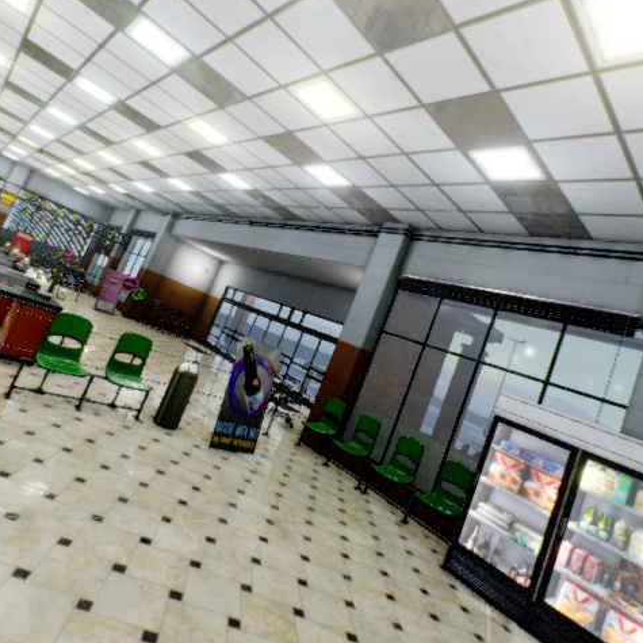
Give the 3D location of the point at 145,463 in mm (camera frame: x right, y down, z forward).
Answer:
(-2001, 1587, 5008)

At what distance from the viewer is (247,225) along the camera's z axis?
14.1 m

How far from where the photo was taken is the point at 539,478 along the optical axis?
538 centimetres

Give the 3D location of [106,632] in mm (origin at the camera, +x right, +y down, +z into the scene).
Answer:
(-1236, 1765, 2603)

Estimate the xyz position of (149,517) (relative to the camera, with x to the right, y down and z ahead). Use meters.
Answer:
(-1.53, 1.72, 3.96)

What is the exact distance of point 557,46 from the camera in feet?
11.5

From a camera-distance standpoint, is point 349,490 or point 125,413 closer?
point 125,413

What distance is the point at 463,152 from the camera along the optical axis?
18.3 ft

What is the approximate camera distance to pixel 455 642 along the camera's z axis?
4.11 metres

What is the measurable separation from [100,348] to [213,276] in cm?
1085

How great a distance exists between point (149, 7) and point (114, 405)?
204 inches

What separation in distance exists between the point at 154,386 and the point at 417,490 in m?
5.26

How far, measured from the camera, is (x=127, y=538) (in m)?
3.54

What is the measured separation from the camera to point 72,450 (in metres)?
4.58

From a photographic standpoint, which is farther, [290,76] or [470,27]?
[290,76]

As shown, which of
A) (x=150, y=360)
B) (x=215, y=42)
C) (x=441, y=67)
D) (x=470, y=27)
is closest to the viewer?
(x=470, y=27)

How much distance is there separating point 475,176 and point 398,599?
5.21 metres

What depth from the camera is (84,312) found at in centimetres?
1481

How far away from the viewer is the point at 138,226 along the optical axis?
70.8ft

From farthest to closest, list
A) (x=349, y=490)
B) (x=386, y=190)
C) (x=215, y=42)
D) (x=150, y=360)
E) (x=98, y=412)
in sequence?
(x=150, y=360) → (x=386, y=190) → (x=349, y=490) → (x=98, y=412) → (x=215, y=42)

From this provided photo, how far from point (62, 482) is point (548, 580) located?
4.98 meters

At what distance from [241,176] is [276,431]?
590 cm

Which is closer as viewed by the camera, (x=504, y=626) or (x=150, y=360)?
(x=504, y=626)
